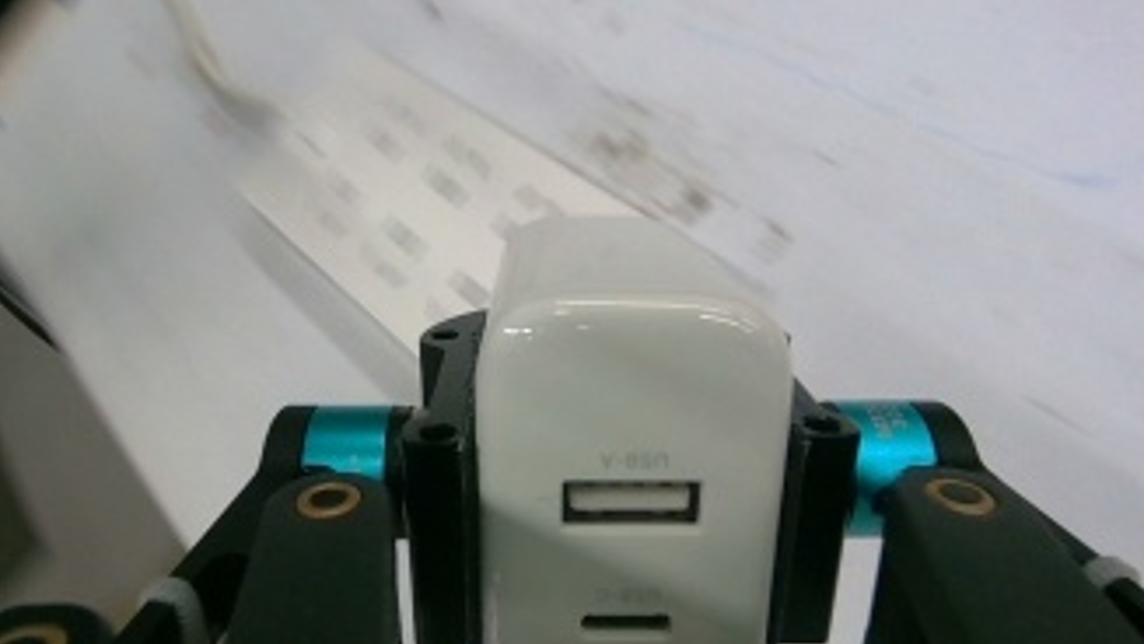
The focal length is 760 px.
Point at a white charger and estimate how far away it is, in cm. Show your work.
Location: (634, 365)
Edges: (481, 481), (781, 481)
Size in the image = 781 - 481 = 300 px
Physical size: about 3.0 cm
Depth = focal length * physical size / size in the image = 760 * 3.0 / 300 = 7.6 cm
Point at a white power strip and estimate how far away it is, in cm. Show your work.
Location: (397, 183)
Edges: (367, 307), (485, 118)
Size in the image = sqrt((485 - 367)^2 + (307 - 118)^2) = 223 px
Physical size: about 8.7 cm
Depth = focal length * physical size / size in the image = 760 * 8.7 / 223 = 29.7 cm
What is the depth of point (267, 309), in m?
0.351
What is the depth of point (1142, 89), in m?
0.226
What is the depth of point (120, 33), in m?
0.484
